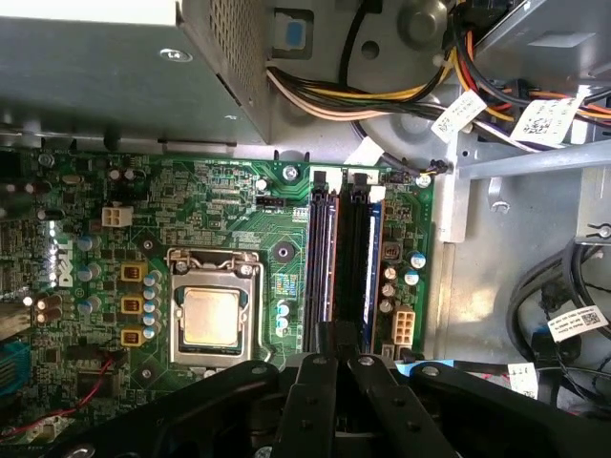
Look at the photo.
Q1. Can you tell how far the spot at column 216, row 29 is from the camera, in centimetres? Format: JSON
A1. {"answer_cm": 8.3}

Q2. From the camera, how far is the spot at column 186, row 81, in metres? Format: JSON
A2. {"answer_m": 0.093}

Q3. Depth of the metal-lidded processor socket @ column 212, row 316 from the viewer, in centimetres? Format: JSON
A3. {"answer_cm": 20.7}

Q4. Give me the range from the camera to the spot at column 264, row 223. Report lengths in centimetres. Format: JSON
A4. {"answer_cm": 20.7}

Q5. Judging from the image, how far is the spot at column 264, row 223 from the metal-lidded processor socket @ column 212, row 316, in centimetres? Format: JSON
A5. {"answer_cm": 5.9}

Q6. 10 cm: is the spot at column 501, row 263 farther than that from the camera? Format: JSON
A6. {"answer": true}

